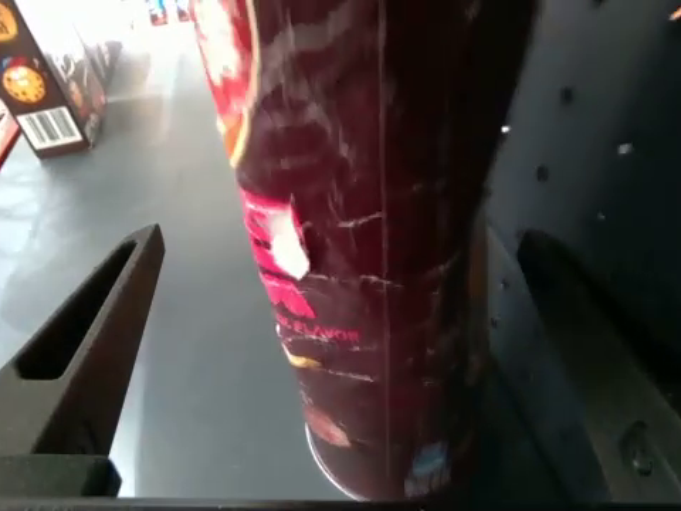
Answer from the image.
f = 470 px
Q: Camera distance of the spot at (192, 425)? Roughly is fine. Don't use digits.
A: nineteen centimetres
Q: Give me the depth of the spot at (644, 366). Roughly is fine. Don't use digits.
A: eight centimetres
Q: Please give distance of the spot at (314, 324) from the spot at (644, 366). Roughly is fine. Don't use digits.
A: six centimetres
